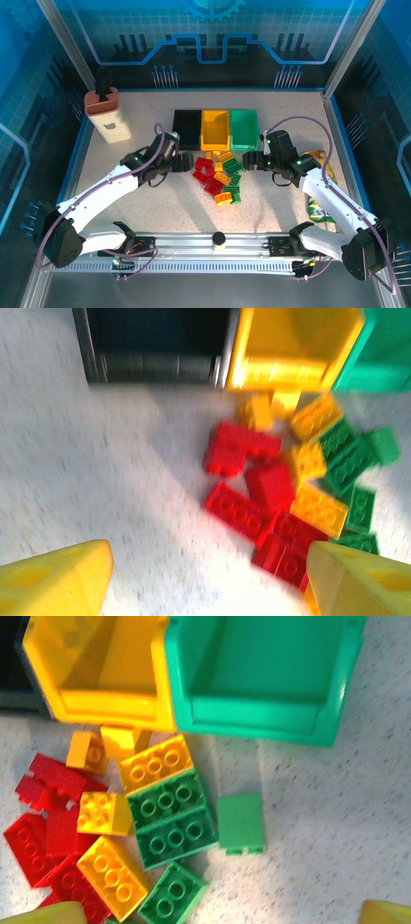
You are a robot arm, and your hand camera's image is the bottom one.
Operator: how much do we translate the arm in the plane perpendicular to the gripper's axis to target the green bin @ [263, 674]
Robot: 3.8 cm right / 5.8 cm up
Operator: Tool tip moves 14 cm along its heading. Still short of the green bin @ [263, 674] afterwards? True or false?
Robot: true
